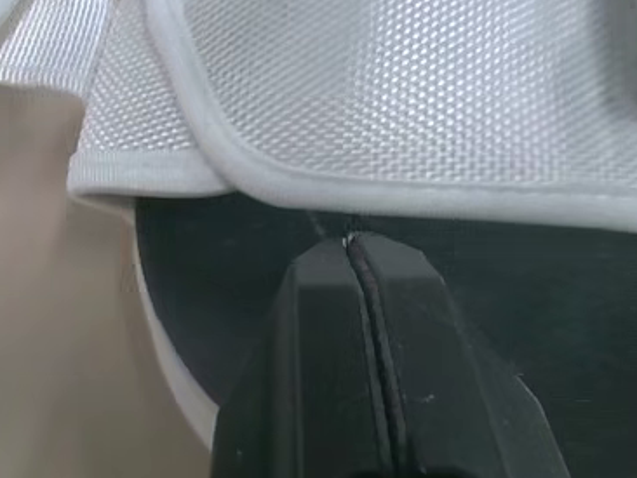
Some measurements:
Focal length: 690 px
I'd like to know which is nearer the camera: the black insole at pixel (550, 339) or the spot at pixel (352, 296).
Answer: the spot at pixel (352, 296)
Check if the spot at pixel (307, 96) is closer to camera than the spot at pixel (388, 329).
Answer: no
The spot at pixel (241, 169) — depth? Give it in inches. A rough figure will do.
Answer: 4 in
distance the spot at pixel (388, 329) and the black insole at pixel (550, 339)
Give it in inches. A rough figure will do.
Answer: 2 in
Compute the depth of the spot at pixel (112, 9) in camera coordinates. Give it in inches. A rough figure will do.
Answer: 6 in
